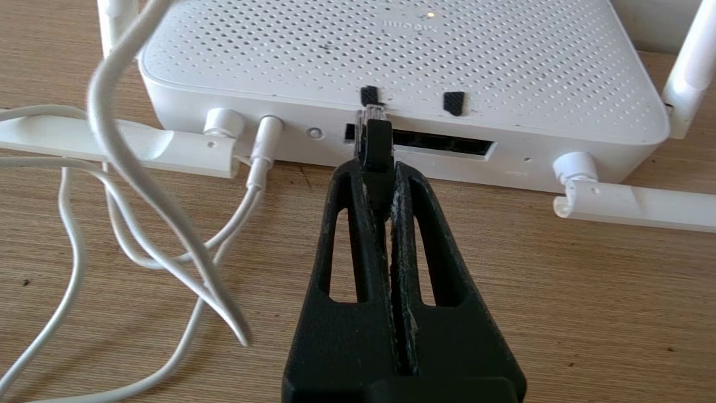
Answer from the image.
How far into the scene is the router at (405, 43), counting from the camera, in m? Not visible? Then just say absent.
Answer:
0.180 m
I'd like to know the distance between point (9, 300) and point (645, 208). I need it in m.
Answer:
0.230 m
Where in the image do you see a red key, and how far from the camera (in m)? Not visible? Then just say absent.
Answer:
absent
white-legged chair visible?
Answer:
no
